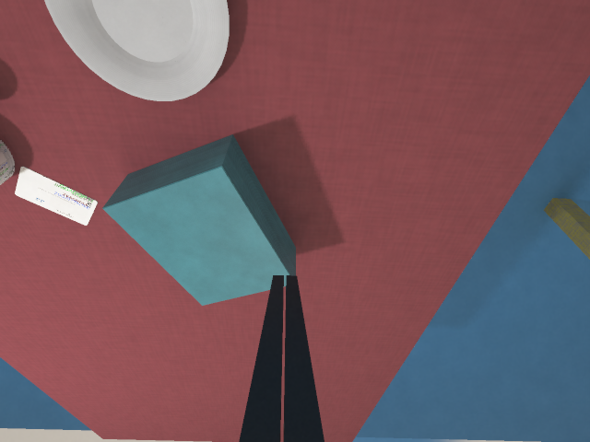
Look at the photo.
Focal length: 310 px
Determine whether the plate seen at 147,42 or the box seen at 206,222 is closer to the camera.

plate

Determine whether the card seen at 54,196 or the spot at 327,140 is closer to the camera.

spot at 327,140

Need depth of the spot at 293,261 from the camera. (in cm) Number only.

41.9

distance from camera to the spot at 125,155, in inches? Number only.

13.9

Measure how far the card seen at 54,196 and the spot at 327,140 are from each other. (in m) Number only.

0.348

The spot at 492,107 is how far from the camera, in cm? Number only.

31.3

